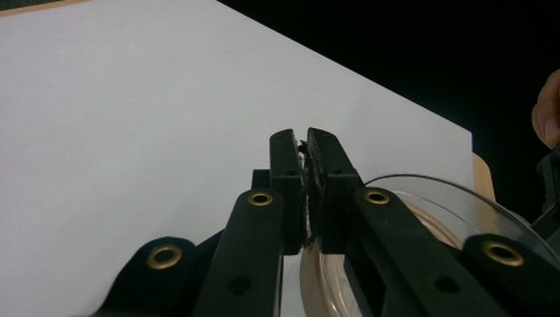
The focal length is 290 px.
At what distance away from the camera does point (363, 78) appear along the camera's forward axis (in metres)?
0.439

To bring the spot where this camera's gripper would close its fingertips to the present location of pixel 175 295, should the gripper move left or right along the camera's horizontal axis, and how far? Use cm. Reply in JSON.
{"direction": "left", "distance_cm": 2.9}

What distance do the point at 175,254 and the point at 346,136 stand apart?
0.280m

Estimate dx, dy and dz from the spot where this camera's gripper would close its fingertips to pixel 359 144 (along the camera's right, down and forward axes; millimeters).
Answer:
(79, -18, 208)

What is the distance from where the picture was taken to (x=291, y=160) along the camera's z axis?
0.094 m

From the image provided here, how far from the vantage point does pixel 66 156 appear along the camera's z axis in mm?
198

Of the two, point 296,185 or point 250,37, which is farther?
point 250,37

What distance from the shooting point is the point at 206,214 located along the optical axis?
0.666 feet

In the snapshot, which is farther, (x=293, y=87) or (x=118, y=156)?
(x=293, y=87)

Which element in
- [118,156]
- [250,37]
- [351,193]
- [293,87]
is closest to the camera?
[351,193]

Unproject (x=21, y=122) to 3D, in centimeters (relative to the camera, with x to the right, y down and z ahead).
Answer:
(-18.6, -2.6, 20.4)

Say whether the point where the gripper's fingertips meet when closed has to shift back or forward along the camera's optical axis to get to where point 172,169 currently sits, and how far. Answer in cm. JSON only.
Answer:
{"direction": "forward", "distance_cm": 10.8}

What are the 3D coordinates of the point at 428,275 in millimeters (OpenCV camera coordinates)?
(27, 21, 52)

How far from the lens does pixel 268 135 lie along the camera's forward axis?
0.925ft

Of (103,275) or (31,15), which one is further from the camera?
(31,15)

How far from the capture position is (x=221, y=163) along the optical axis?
0.239 meters

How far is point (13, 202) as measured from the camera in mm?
167

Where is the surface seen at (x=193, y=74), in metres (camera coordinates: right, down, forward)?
(-0.094, -0.091, 0.309)

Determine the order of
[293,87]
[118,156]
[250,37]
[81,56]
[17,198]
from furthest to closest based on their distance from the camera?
[250,37]
[293,87]
[81,56]
[118,156]
[17,198]

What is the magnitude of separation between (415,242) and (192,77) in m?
0.294

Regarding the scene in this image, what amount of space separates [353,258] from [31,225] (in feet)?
0.599

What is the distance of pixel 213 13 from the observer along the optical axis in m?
0.428

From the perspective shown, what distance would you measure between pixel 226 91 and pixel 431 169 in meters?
0.248

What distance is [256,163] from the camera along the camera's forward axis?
251mm

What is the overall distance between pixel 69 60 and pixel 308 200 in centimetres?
28.7

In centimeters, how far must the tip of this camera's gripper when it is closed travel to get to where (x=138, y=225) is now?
12.9
